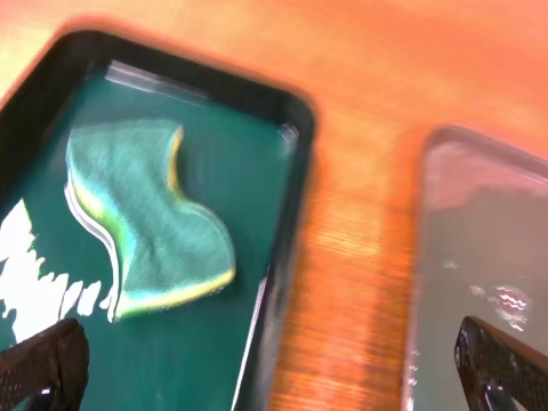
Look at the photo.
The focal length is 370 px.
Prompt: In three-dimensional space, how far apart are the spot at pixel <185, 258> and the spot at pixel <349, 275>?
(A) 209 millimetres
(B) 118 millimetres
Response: (B)

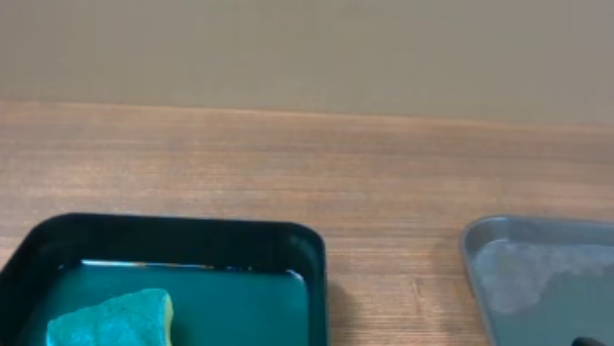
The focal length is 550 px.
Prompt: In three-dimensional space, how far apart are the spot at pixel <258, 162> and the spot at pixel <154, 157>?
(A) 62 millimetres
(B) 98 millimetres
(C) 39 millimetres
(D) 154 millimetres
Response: (B)

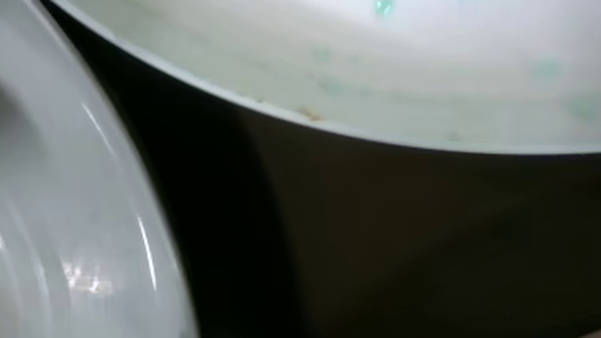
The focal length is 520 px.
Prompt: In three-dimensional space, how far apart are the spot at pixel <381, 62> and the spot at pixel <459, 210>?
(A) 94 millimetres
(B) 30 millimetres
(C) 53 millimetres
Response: (B)

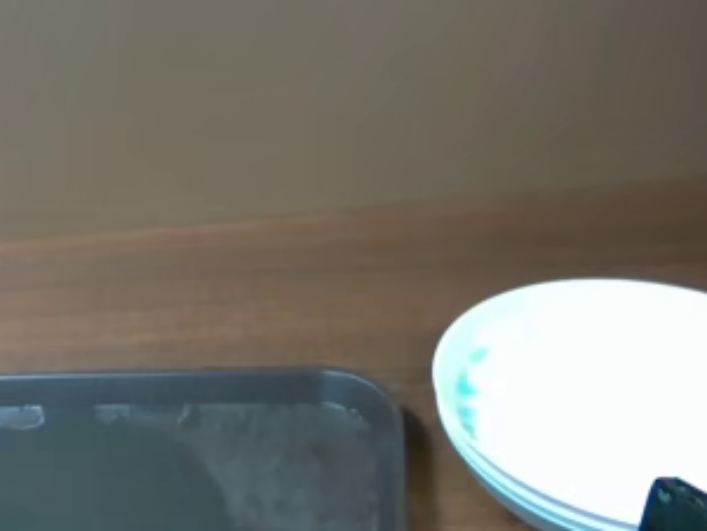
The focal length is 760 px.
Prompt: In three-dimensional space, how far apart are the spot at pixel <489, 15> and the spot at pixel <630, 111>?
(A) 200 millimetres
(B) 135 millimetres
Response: (B)

